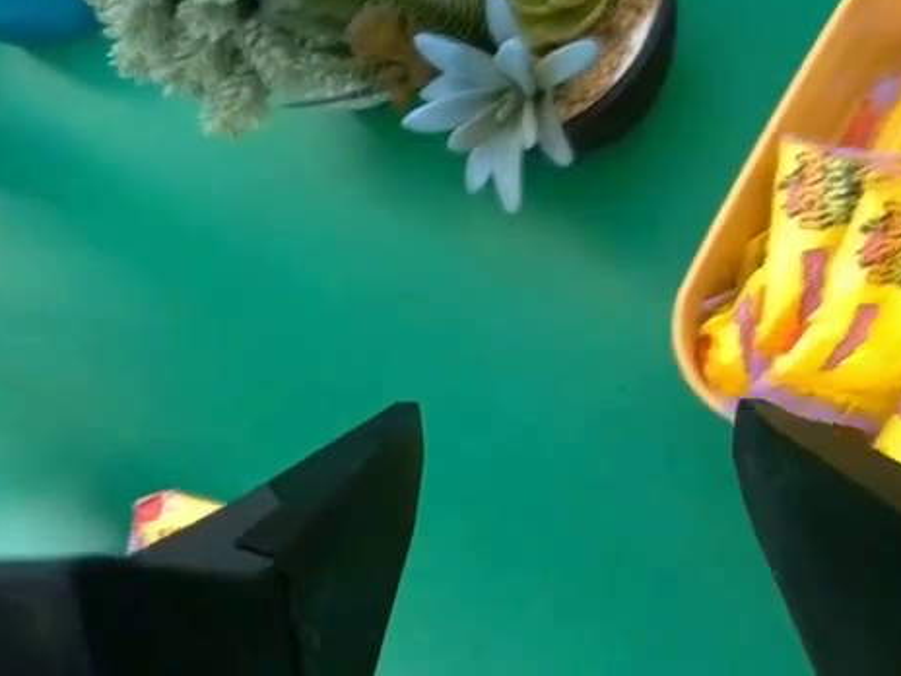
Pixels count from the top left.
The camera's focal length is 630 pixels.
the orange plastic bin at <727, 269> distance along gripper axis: 4 in
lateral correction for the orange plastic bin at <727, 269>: Right
